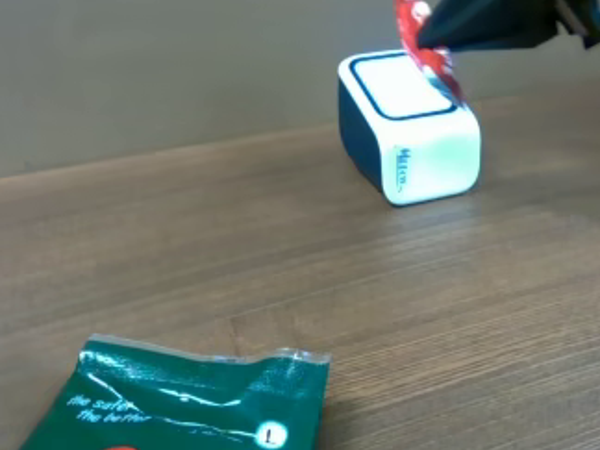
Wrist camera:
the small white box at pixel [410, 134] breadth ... 113 mm
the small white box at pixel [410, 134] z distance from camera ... 459 mm
